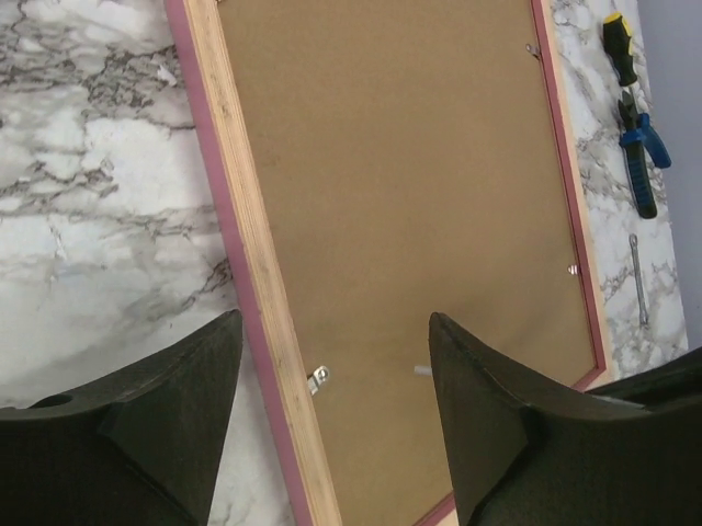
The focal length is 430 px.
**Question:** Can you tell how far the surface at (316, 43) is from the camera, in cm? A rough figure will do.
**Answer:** 23 centimetres

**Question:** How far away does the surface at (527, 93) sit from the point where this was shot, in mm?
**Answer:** 363 millimetres

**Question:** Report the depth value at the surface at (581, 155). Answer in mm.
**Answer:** 440 millimetres

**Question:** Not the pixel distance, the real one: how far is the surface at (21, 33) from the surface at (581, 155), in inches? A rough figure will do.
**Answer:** 18 inches

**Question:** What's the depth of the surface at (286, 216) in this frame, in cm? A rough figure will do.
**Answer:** 21 centimetres

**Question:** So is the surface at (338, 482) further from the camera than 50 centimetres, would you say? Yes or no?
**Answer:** No

